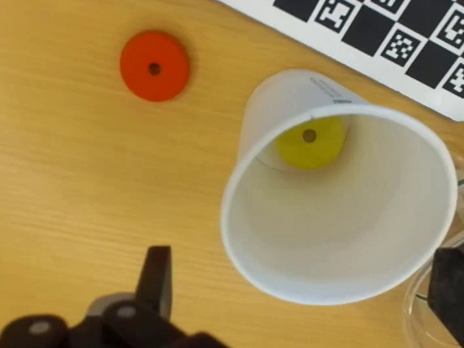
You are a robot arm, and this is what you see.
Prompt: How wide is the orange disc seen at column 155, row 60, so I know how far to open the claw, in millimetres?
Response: 36

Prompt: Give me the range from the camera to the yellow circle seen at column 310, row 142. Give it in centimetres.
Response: 27.1

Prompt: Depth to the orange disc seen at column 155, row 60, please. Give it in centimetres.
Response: 25.4

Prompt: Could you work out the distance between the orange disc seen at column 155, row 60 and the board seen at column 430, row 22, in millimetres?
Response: 141

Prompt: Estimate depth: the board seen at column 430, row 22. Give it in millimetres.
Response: 244

